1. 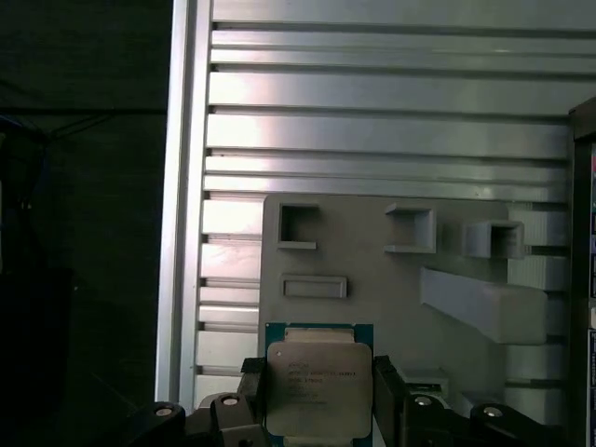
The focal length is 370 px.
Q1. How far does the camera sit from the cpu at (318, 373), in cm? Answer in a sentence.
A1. The z-distance from the camera to the cpu at (318, 373) is 14.9 centimeters.

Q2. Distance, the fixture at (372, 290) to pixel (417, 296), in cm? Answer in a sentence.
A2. The estimated distance from pixel (417, 296) to the fixture at (372, 290) is 3.9 centimeters.

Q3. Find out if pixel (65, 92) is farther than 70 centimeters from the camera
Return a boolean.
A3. True

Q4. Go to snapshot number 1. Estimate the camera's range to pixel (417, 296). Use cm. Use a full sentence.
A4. The distance from the camera to pixel (417, 296) comes out to 32.4 centimeters.

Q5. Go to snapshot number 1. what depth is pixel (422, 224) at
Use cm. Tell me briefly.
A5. The depth of pixel (422, 224) is 30.6 centimeters.

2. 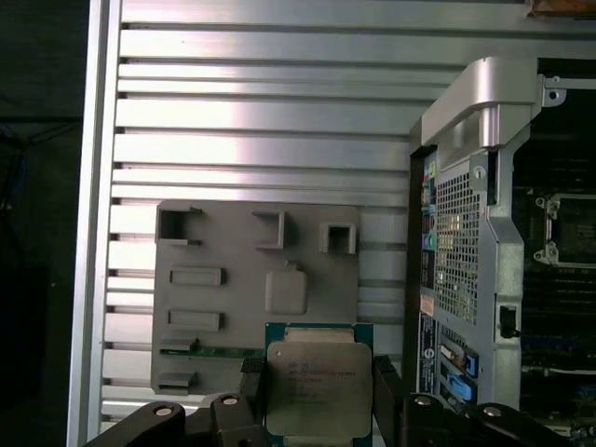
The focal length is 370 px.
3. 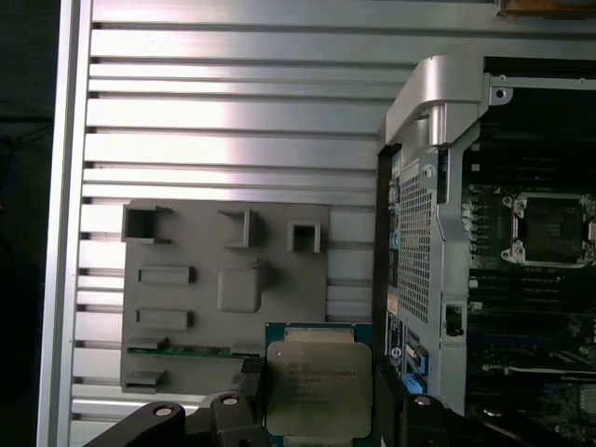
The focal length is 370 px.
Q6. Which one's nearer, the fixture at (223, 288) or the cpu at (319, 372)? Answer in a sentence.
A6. The nearer to the camera, of the fixture at (223, 288) and the cpu at (319, 372), is the cpu.

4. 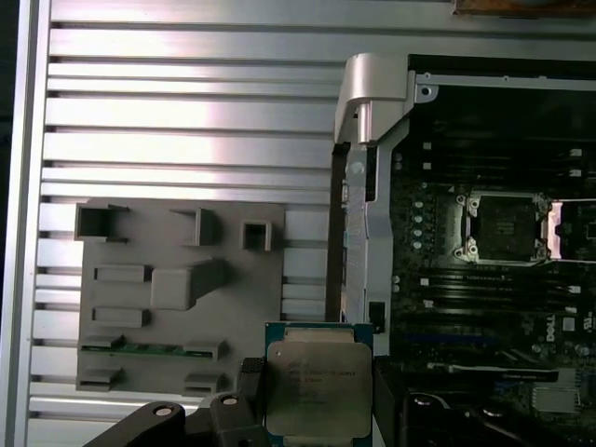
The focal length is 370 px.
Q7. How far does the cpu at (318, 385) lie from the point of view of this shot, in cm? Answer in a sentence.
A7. From where the picture was taken, the cpu at (318, 385) is about 14.9 centimeters away.

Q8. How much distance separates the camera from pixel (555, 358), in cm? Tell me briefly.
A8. The range from the camera to pixel (555, 358) is 37.1 centimeters.

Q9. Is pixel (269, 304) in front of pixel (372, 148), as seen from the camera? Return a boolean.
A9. False

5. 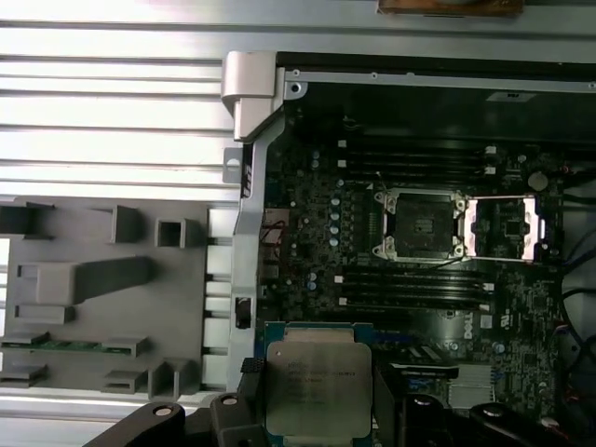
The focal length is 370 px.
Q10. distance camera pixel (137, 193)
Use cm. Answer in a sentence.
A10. From the look of it, pixel (137, 193) is 40.9 centimeters from the camera.

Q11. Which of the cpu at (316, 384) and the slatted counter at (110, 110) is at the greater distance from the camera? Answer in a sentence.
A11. As for the cpu at (316, 384) and the slatted counter at (110, 110), the farther away is the slatted counter.

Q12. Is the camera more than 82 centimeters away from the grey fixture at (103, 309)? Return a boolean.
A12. False

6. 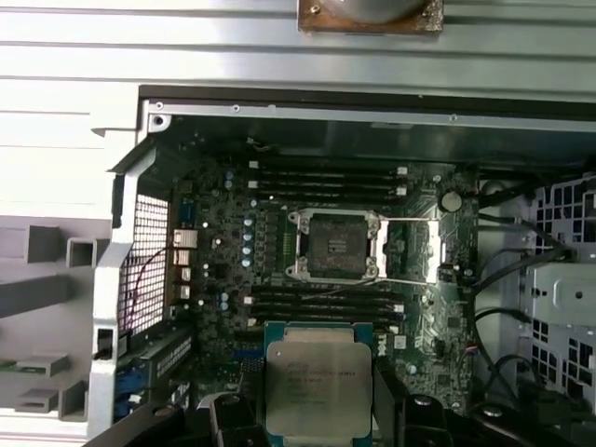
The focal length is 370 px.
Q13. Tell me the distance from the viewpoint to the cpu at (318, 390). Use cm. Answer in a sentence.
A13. From the viewpoint of this photo, the cpu at (318, 390) is 14.9 centimeters away.

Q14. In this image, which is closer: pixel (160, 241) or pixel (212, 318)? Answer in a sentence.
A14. Of pixel (160, 241) and pixel (212, 318), the lower depth value goes to pixel (160, 241).

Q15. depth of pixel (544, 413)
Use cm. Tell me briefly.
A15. The scene depth at pixel (544, 413) is 29.8 centimeters.

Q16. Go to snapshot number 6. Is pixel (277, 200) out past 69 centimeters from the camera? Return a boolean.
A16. False

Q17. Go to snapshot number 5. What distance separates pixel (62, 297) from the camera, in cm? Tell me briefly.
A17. The photo places pixel (62, 297) at a depth of 25.9 centimeters.

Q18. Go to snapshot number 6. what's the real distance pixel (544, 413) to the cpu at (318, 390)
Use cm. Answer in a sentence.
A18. A straight line from pixel (544, 413) to the cpu at (318, 390) would be 25.9 centimeters long.

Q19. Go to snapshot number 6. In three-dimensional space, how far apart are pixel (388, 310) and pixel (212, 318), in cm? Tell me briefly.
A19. The estimated distance from pixel (212, 318) to pixel (388, 310) is 18.0 centimeters.

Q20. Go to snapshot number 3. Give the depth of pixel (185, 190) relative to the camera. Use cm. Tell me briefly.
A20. The photo places pixel (185, 190) at a depth of 40.9 centimeters.

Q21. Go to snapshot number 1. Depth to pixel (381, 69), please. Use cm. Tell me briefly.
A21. The camera is separated from pixel (381, 69) by 34.0 centimeters.

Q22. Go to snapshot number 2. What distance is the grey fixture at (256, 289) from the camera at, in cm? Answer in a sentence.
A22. In camera coordinates, the grey fixture at (256, 289) has a depth of 39.5 centimeters.

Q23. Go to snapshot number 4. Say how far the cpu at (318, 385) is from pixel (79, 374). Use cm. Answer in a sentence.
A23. The estimated distance from pixel (79, 374) to the cpu at (318, 385) is 35.7 centimeters.

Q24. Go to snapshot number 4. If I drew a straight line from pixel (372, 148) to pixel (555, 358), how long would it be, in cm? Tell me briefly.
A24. Straight-line distance, pixel (372, 148) to pixel (555, 358): 30.8 centimeters.

